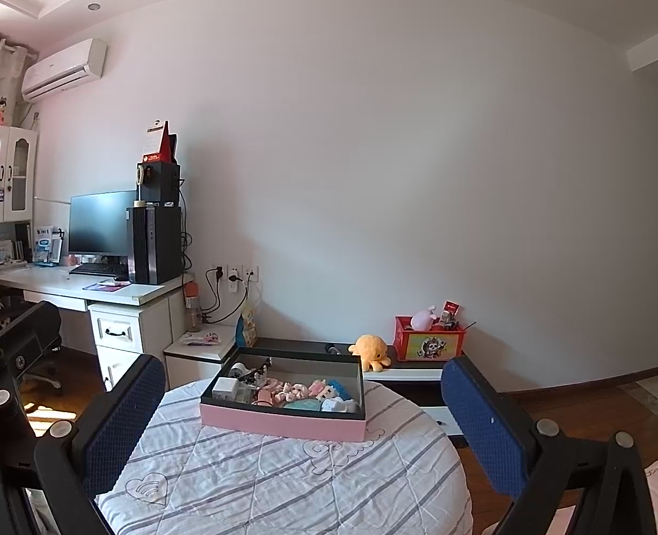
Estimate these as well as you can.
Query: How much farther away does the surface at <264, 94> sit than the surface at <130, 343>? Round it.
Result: 0.4 metres
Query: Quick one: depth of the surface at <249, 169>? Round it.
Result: 1.6 metres
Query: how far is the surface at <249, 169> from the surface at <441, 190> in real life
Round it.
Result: 1.0 metres
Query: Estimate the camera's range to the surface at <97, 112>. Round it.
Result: 1.6 metres
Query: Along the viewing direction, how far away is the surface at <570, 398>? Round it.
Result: 1.7 metres
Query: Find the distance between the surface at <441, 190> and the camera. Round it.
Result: 1.6 metres
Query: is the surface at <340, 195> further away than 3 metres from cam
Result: no
